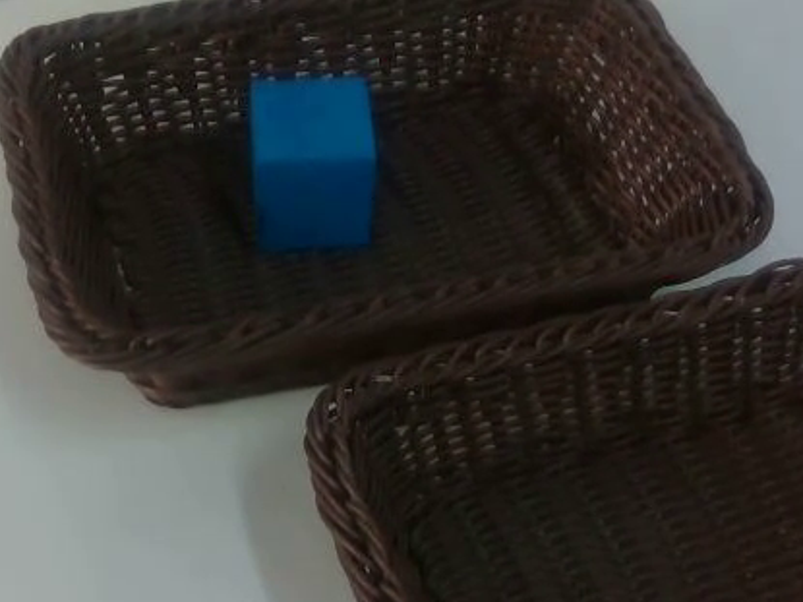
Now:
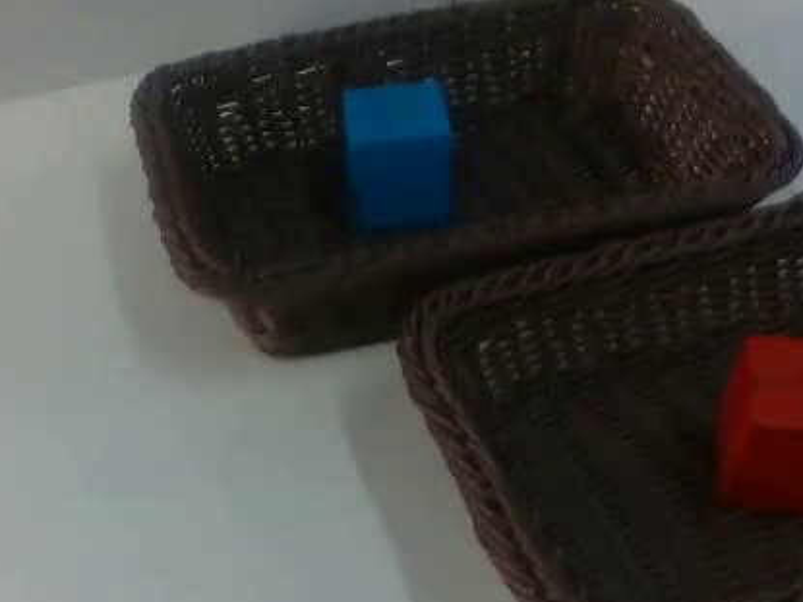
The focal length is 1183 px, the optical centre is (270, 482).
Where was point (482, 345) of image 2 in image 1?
[402, 430]
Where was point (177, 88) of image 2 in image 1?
[51, 57]
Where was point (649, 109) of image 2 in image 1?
[596, 115]
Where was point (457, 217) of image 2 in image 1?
[376, 238]
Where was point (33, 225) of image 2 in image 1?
out of view
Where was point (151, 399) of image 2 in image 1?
[15, 454]
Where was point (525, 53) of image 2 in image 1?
[461, 33]
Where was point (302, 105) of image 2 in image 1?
[202, 82]
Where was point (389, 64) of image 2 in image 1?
[306, 40]
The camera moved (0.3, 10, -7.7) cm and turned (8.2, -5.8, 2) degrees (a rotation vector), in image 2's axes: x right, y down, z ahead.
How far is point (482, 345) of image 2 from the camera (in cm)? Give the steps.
Match in image 1: (402, 430)
Lens distortion: small
With the camera's turn undone = (402, 430) rotated by (-8.2, 5.8, -2) degrees = (527, 594)
Disparity in y = 594 − 345 = 249 px
Pixels from centre = 594 − 482 = 112 px
Depth = (focal length × move down − pixels from centre × move ahead) ÷ disparity = (1183 × 10 − 112 × (-7.7)) ÷ 249 = (11830 − (-862.4)) ÷ 249 = 12692.4 ÷ 249 = 51.0 cm
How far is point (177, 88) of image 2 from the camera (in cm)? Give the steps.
Match in image 1: (51, 57)
Lens distortion: small
With the camera's turn undone = (51, 57) rotated by (-8.2, 5.8, -2) degrees = (168, 250)
Disparity in y = 250 − 88 = 162 px
Pixels from centre = 250 − 482 = -232 px
Depth = (focal length × move down − pixels from centre × move ahead) ÷ disparity = (1183 × 10 − (-232) × (-7.7)) ÷ 162 = (11830 − 1786.4) ÷ 162 = 10043.6 ÷ 162 = 62.0 cm
